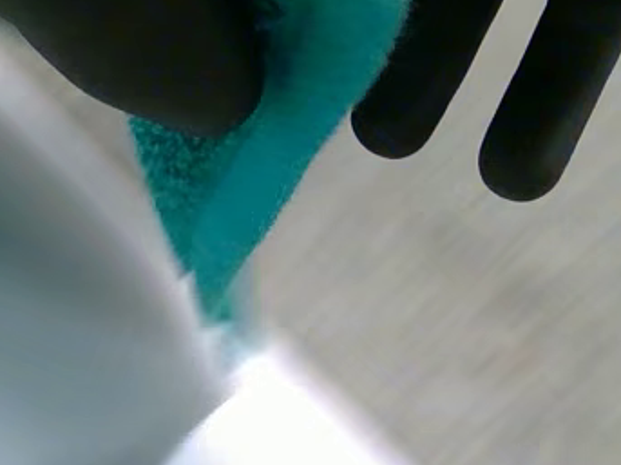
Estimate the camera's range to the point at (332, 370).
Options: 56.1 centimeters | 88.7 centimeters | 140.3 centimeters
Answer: 56.1 centimeters
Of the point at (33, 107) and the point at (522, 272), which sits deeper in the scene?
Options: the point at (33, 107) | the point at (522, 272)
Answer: the point at (33, 107)
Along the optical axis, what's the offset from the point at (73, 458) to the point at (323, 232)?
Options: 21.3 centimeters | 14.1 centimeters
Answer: 21.3 centimeters
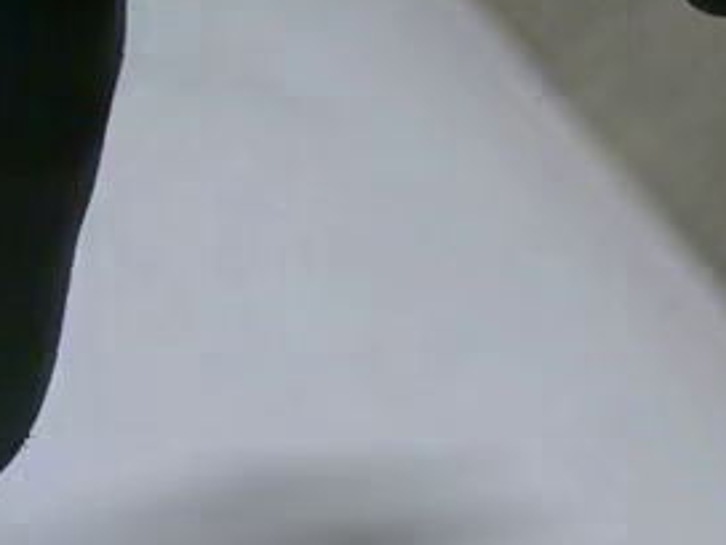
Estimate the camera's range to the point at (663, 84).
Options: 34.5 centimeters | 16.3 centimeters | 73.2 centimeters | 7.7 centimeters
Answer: 73.2 centimeters
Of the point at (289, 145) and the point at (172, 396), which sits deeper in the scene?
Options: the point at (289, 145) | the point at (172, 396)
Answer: the point at (289, 145)
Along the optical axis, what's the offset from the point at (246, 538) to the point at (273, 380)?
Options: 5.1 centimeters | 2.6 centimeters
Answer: 5.1 centimeters
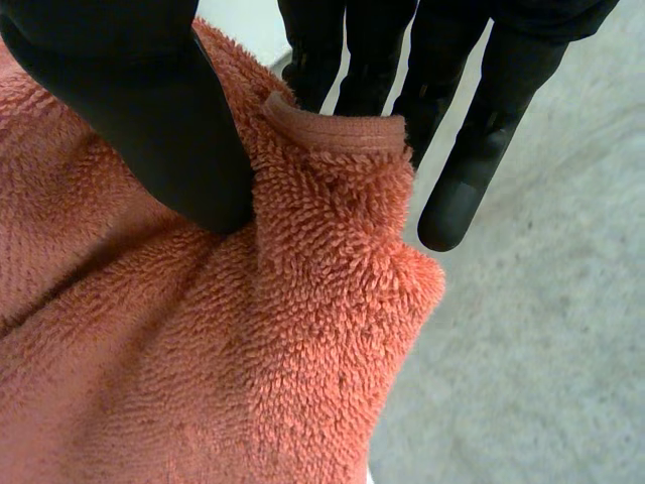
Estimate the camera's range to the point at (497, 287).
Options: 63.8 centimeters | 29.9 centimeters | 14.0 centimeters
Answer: 63.8 centimeters
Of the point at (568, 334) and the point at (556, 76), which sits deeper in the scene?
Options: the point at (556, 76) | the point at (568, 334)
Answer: the point at (556, 76)
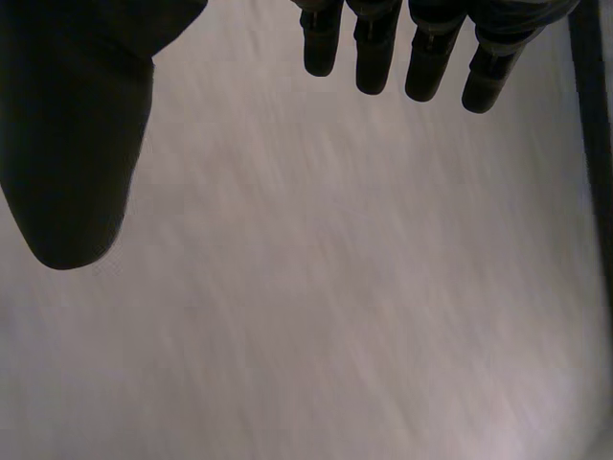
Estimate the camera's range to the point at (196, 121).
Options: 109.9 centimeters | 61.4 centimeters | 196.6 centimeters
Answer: 61.4 centimeters
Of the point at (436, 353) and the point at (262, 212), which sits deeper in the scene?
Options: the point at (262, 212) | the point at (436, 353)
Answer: the point at (436, 353)
